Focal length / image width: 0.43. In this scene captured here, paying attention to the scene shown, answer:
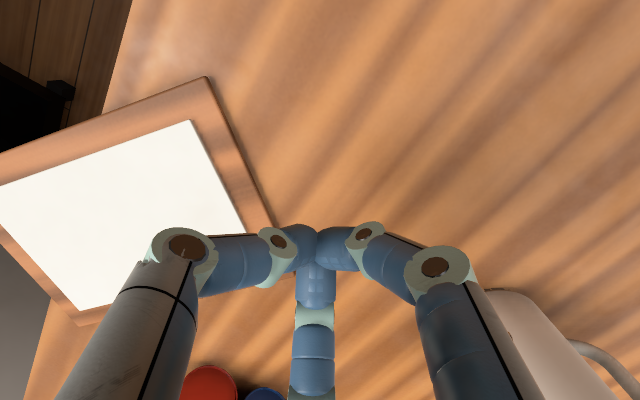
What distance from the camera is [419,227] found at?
217mm

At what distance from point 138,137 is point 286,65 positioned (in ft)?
0.350

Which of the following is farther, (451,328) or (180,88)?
(180,88)

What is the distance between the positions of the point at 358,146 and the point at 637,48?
0.164m

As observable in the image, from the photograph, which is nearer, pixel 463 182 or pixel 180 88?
pixel 180 88

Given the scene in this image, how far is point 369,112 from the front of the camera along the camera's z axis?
182 mm

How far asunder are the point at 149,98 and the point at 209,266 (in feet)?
0.493

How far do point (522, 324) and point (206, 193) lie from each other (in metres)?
0.243

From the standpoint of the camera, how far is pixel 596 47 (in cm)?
16.2

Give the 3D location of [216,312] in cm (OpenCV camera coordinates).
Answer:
(-9.5, 10.4, 26.4)

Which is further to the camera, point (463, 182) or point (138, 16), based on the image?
point (463, 182)

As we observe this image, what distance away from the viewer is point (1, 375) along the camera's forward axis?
75.7 cm

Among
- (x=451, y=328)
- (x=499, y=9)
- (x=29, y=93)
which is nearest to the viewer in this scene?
(x=451, y=328)

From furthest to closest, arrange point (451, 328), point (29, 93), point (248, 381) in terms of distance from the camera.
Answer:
point (29, 93)
point (248, 381)
point (451, 328)

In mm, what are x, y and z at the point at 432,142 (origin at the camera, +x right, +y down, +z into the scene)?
(74, -38, 189)

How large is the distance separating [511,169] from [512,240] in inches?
2.34

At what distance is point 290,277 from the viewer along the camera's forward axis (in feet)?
0.773

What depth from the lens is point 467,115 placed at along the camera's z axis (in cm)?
18.1

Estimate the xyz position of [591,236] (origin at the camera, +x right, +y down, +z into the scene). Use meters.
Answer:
(0.204, 0.027, 0.215)

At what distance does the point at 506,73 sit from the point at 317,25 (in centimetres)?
11.5

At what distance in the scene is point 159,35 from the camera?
168 mm

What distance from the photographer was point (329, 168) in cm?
20.0

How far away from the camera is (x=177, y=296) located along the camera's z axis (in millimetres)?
64
